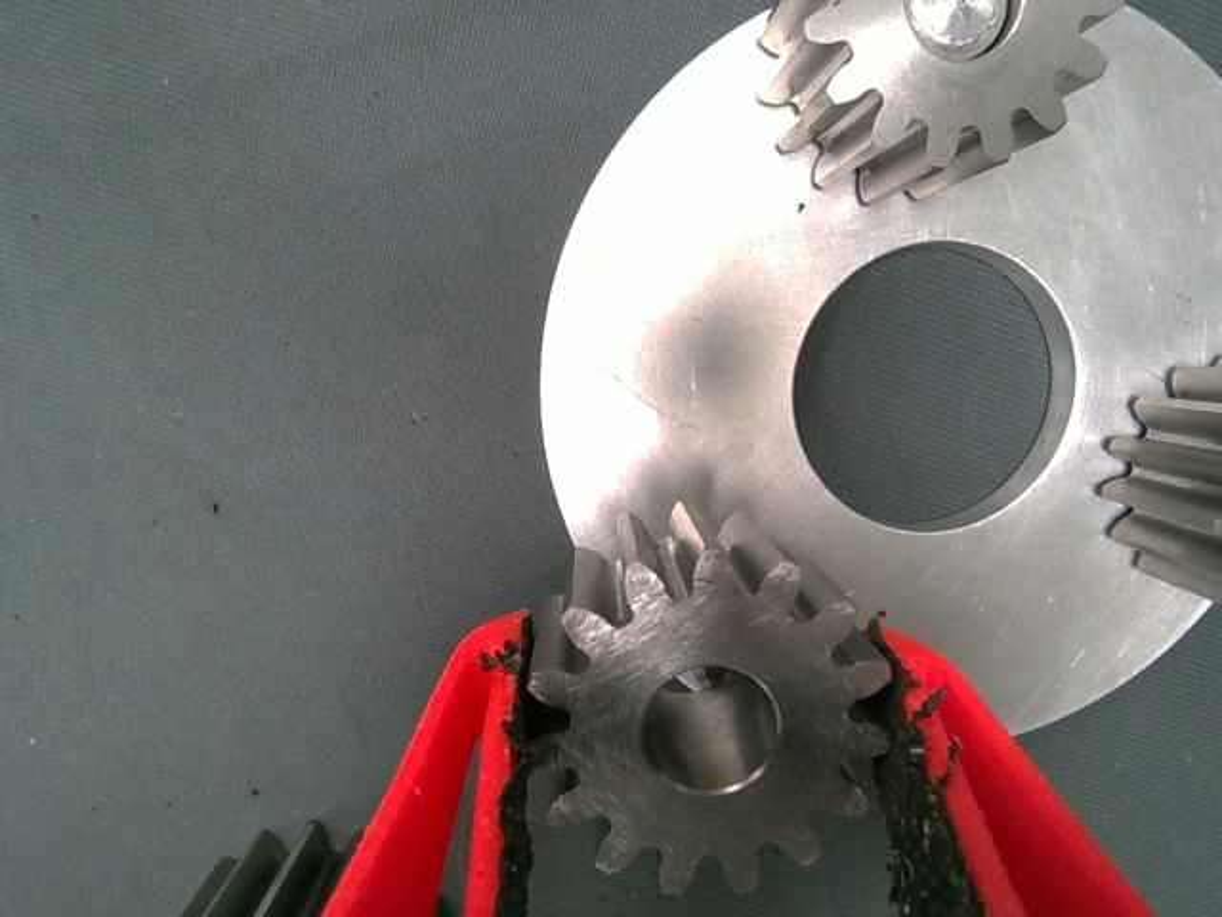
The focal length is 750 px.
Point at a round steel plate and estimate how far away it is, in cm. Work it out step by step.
Position in the image: (728, 362)
Opposite edges: (541, 370), (1163, 370)
Apparent size = 1163 - 541 = 622 px
Real size ≈ 11.0 cm
Depth = focal length · real size / apparent size = 750 · 11.0 / 622 = 13.3 cm
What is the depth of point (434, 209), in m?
0.129
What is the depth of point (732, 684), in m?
0.094
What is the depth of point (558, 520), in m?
0.139
